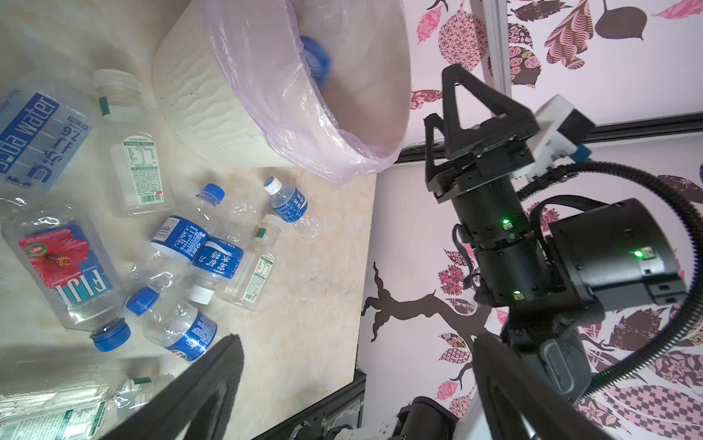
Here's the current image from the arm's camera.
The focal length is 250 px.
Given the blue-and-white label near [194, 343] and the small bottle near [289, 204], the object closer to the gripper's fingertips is the blue-and-white label.
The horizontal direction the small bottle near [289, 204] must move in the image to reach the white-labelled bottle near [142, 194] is left.
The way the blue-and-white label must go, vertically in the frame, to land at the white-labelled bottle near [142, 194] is up.
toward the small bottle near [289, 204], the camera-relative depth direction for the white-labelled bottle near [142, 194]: farther
